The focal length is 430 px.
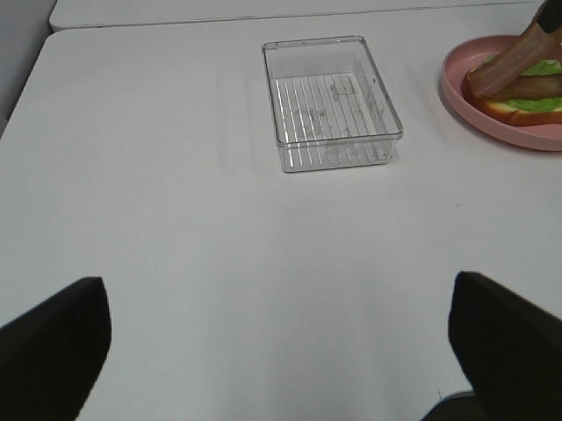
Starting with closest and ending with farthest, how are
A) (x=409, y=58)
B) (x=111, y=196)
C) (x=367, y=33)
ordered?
(x=111, y=196)
(x=409, y=58)
(x=367, y=33)

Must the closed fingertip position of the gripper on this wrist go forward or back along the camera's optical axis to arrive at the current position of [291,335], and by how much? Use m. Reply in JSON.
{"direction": "forward", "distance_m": 0.238}

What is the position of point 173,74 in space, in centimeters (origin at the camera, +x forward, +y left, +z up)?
(60.0, 14.6, 16.2)

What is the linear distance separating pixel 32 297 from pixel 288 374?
9.22 inches

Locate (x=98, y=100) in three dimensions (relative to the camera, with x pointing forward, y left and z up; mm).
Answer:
(563, 233, 117)

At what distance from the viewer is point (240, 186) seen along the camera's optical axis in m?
0.47

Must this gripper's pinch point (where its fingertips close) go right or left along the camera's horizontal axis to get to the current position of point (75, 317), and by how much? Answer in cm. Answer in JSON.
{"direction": "left", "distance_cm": 4.7}

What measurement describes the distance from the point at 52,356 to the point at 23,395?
0.01m

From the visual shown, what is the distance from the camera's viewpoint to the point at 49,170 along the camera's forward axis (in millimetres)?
484

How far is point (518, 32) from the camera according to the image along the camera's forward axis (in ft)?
2.15

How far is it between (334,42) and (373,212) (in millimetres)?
247

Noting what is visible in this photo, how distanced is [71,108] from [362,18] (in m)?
0.45

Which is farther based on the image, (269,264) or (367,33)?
(367,33)

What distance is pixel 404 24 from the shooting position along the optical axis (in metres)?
0.68

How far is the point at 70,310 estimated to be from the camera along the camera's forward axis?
0.324 ft

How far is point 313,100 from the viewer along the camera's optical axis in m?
0.56

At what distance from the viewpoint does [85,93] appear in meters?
0.57

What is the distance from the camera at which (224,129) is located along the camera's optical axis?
20.76 inches

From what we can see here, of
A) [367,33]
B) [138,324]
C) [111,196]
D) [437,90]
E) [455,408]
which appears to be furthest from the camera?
[367,33]

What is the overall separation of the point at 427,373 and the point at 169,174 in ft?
1.04

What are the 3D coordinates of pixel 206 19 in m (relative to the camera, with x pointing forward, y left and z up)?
(0.691, 0.115, 0.272)

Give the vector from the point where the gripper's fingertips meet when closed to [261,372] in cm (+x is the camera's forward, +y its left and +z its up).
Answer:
(22.0, 1.4, -11.0)

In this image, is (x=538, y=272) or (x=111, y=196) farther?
(x=111, y=196)

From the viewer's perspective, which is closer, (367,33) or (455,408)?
(455,408)

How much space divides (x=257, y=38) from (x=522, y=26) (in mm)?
403

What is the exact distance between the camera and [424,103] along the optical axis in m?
0.56

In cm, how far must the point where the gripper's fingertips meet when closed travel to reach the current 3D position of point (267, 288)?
27.2
